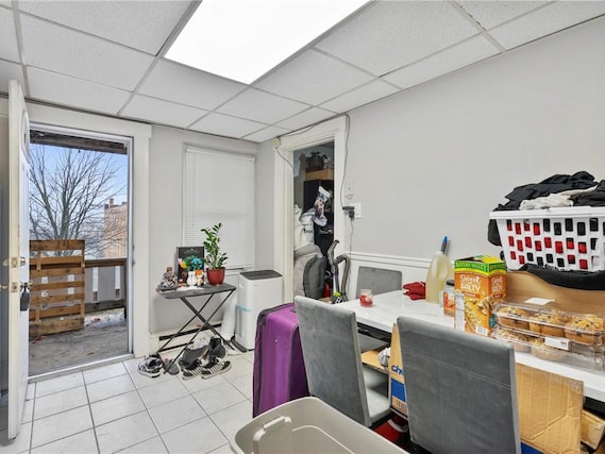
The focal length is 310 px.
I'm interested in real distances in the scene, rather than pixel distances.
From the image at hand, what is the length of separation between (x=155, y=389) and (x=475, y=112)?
317 centimetres

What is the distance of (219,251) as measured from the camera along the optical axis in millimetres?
3763

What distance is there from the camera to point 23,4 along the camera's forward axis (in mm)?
1411

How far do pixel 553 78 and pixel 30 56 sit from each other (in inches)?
120

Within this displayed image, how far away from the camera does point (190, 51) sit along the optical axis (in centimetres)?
182

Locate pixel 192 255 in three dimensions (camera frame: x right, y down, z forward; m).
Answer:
(-1.23, 0.32, 3.46)

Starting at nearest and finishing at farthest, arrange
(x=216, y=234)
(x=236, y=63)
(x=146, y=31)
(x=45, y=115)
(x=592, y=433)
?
(x=592, y=433), (x=146, y=31), (x=236, y=63), (x=45, y=115), (x=216, y=234)

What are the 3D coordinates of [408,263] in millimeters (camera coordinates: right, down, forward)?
(797, 272, 2404)

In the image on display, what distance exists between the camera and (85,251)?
4236 mm

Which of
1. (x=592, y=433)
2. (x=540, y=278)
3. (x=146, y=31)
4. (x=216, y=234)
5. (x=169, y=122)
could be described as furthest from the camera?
(x=216, y=234)

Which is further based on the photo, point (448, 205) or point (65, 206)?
point (65, 206)

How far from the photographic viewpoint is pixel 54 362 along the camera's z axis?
3.02m

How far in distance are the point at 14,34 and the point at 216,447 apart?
104 inches

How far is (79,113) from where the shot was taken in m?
2.76

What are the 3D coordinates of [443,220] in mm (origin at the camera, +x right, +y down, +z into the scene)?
(976, -45, 2223)

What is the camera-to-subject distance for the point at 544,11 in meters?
1.56

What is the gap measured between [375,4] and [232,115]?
1786 mm

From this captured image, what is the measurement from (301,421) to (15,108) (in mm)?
2420

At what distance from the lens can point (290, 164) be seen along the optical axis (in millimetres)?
3671

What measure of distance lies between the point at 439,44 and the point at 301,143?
69.3 inches

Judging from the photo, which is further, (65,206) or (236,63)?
(65,206)

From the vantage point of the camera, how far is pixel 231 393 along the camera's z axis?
8.28ft
